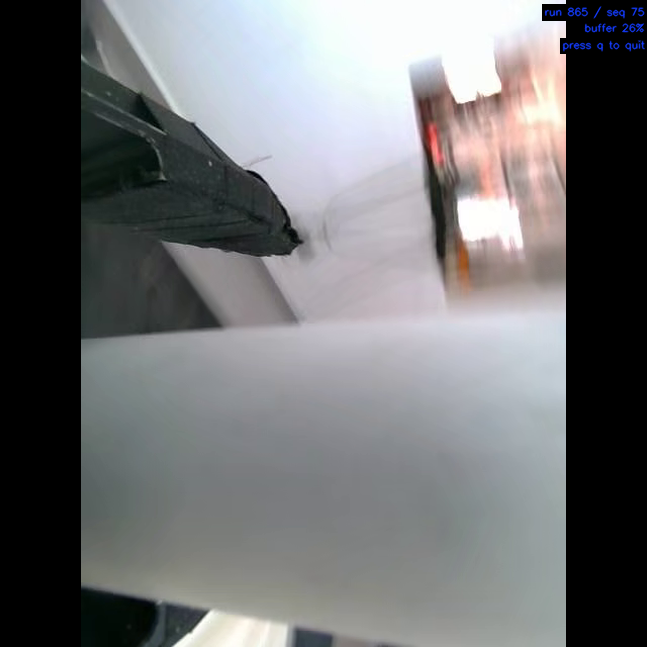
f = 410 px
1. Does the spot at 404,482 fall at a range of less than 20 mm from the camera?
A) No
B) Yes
A) No
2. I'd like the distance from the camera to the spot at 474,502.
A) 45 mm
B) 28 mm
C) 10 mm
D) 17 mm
A) 45 mm
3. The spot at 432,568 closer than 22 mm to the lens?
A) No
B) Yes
A) No
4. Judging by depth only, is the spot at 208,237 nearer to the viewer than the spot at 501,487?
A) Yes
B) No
B) No
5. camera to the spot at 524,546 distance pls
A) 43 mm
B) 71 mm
A) 43 mm
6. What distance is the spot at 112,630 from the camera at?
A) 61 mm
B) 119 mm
A) 61 mm
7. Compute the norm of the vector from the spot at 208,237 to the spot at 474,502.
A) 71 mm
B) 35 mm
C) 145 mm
A) 71 mm
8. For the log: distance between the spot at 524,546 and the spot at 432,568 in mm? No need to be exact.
10 mm
